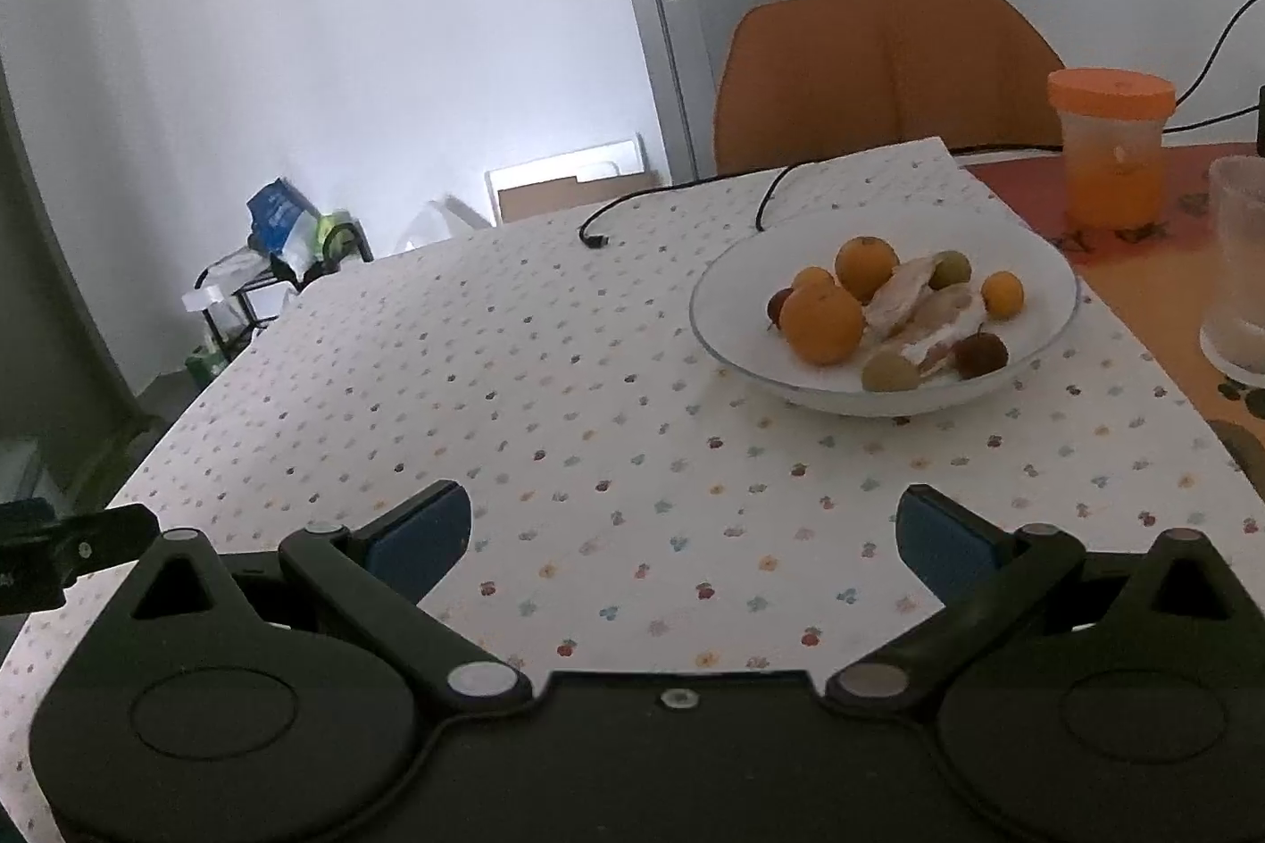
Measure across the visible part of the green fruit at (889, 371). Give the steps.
Real size ≈ 2.6 cm
Opposite edges: (863, 371), (918, 371)
Size in pixels = 918 − 863 = 55 px
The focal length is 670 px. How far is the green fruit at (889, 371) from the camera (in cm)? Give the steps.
Distance = focal length × real size ÷ size in pixels = 670 × 2.6 ÷ 55 = 31.7 cm
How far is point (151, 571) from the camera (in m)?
0.06
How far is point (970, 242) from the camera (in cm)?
38.8
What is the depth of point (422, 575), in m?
0.10
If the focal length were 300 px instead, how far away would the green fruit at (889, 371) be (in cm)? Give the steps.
Distance = focal length × real size ÷ size in pixels = 300 × 2.6 ÷ 55 = 14.2 cm
